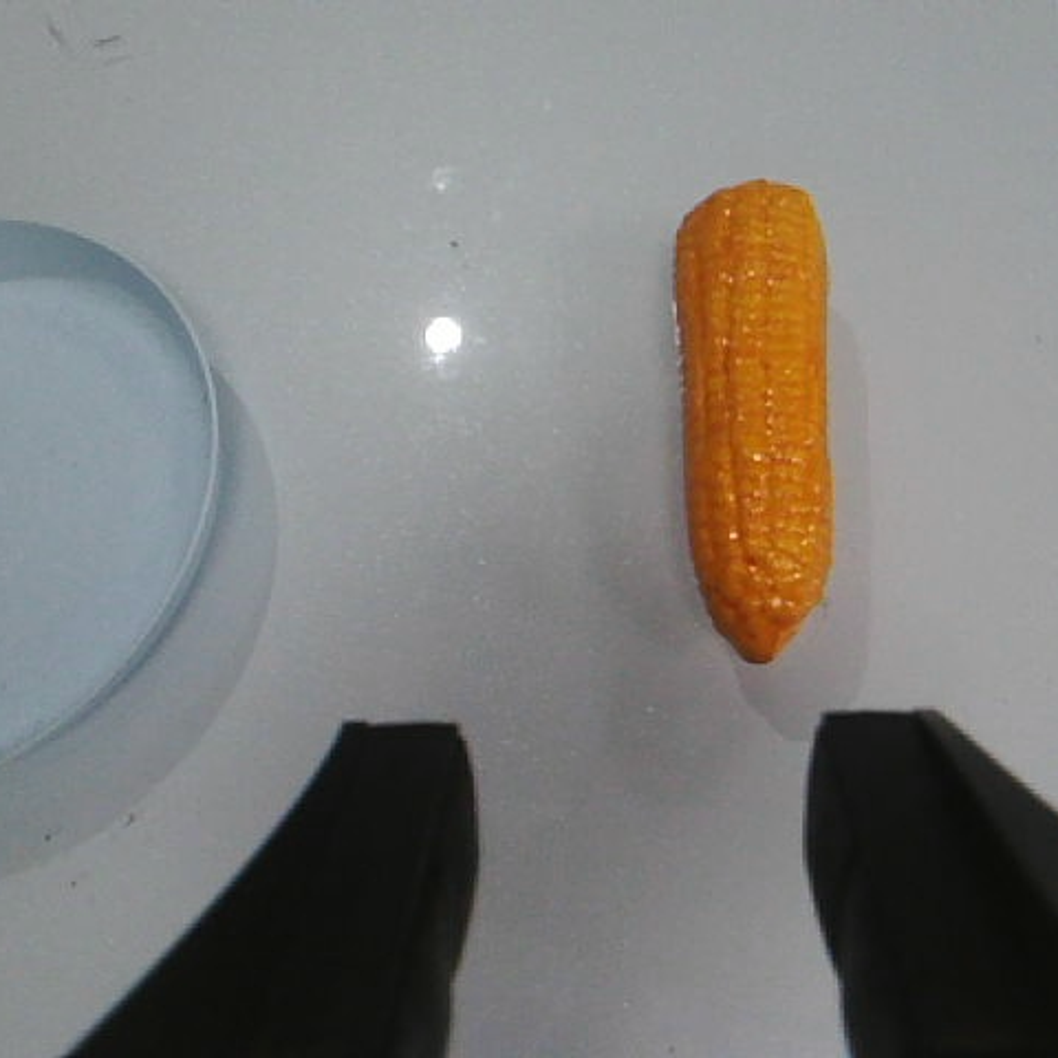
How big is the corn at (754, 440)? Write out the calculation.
Actual size ~ 13.2 cm
Opposite edges: (747, 184), (761, 662)
Size in pixels = sqrt((761 - 747)**2 + (662 - 184)**2) = 478 px
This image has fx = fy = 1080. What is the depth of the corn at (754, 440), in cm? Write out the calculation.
Distance = focal length * actual size / size in pixels = 1080 * 13.2 / 478 = 29.8 cm
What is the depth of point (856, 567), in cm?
30.6
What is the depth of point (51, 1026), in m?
0.284
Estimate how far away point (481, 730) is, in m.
0.299
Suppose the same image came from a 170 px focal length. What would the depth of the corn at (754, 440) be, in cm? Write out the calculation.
Distance = focal length * actual size / size in pixels = 170 * 13.2 / 478 = 4.7 cm
